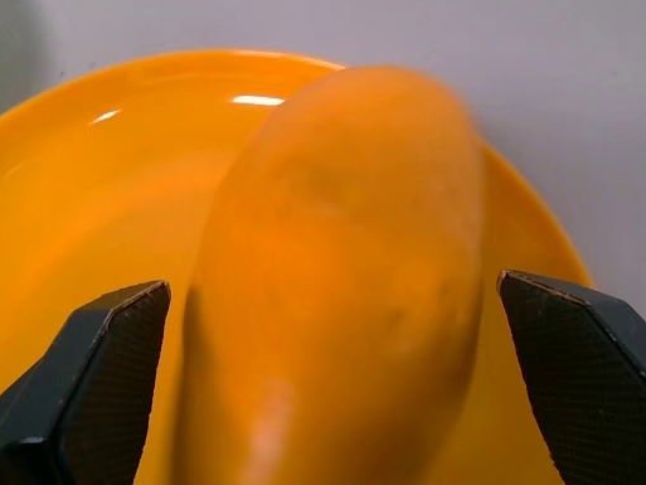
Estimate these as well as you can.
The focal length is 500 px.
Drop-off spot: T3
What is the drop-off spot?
The drop-off spot is T3.
What's the as-the-crow-flies distance from the point at [87, 427] to the oval yellow mango-like toy fruit at [334, 301]? No need to be exact. Don't use digits.
Four centimetres
farther from camera: the point at [38, 393] or the point at [295, 248]?
The point at [295, 248]
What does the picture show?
A smooth, oval orange-yellow object that looks like a mango sits over an orange plate on a pale surface, between two dark gripper fingers.
What distance separates the point at [87, 427] from the camera? No need to be exact. Don't use digits.
Six centimetres
The point at [30, 290] and the oval yellow mango-like toy fruit at [334, 301]: which is further from the camera?
The point at [30, 290]
